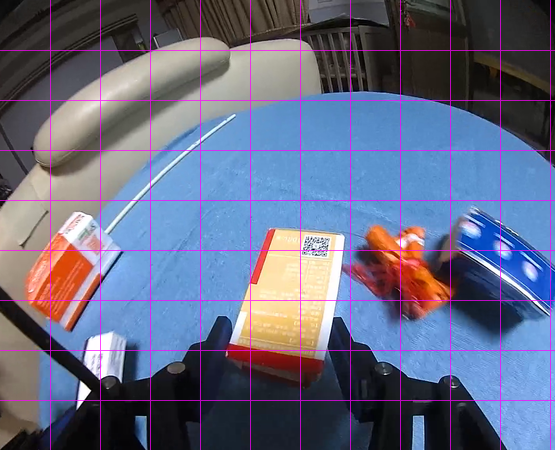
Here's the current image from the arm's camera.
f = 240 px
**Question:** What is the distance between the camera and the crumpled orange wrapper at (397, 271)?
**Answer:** ~0.132 m

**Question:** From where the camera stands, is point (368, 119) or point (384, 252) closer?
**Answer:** point (384, 252)

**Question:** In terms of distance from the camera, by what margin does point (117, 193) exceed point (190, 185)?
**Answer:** ~0.089 m

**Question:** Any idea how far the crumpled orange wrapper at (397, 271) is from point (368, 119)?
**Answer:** ~0.327 m

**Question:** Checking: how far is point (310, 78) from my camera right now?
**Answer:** ~0.726 m

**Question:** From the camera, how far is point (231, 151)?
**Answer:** ~0.381 m

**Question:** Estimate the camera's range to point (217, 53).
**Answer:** ~0.477 m

